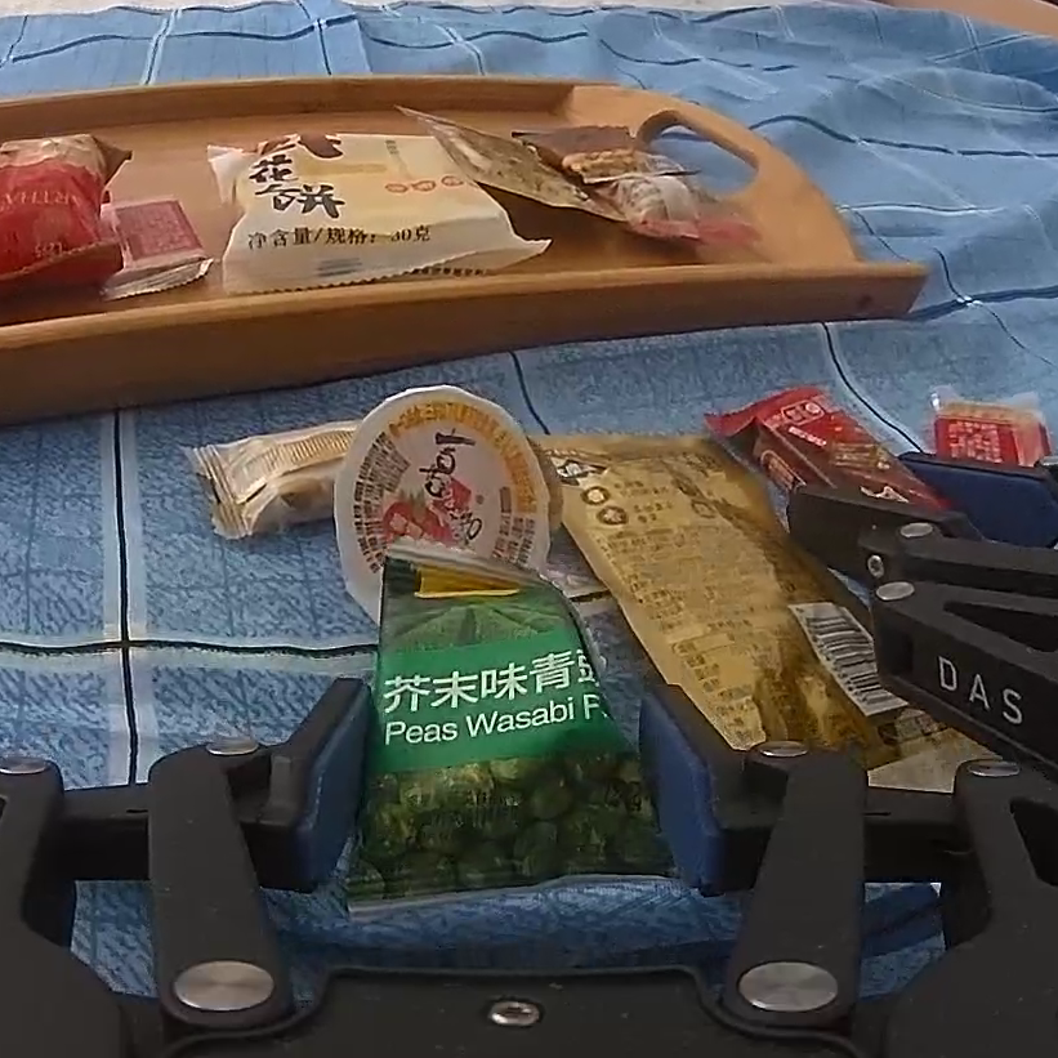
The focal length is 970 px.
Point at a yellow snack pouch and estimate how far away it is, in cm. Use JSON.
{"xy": [726, 592], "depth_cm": 18.9}
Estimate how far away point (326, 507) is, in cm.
20.7
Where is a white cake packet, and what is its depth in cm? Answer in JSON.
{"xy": [365, 211], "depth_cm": 28.0}
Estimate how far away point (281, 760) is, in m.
0.10
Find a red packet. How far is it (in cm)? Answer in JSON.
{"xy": [30, 218], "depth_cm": 24.9}
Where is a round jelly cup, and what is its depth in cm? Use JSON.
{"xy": [442, 495], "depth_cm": 18.3}
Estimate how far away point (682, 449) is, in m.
0.24
